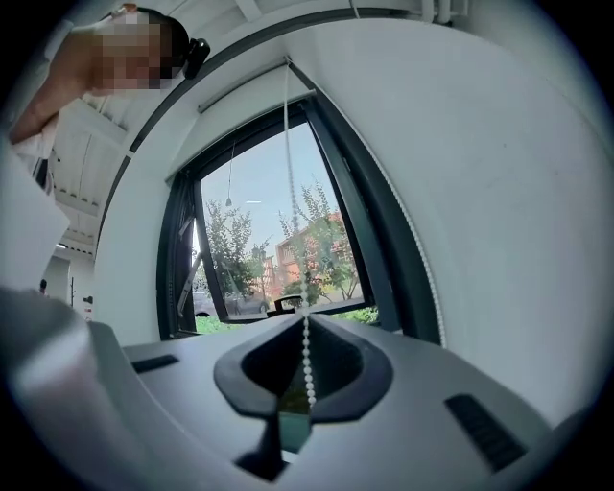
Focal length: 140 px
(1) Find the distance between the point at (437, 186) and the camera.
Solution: about 11.4 cm
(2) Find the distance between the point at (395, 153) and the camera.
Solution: about 17.2 cm
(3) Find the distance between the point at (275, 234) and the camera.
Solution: about 53.9 cm
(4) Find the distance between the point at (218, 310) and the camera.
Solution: about 58.3 cm
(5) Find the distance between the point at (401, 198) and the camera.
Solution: about 20.5 cm
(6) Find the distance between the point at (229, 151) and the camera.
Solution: about 54.5 cm
